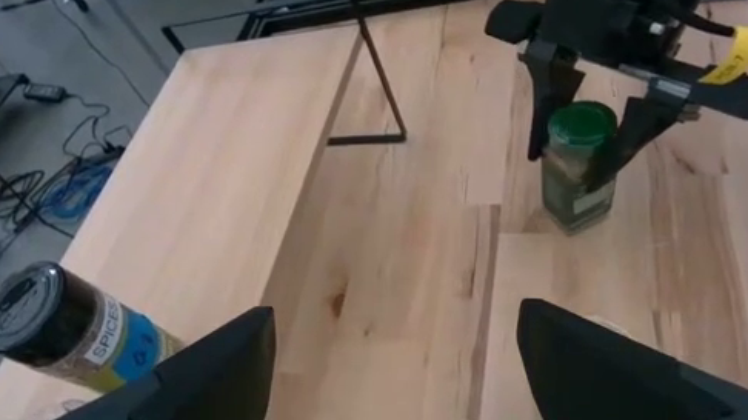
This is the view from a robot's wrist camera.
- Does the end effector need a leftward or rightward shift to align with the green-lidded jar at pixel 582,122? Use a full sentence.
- To grasp the green-lidded jar at pixel 582,122, the jaws have to slide right.
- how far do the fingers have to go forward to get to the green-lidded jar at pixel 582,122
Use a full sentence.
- The approach-axis offset between the TCP and the green-lidded jar at pixel 582,122 is 258 millimeters.
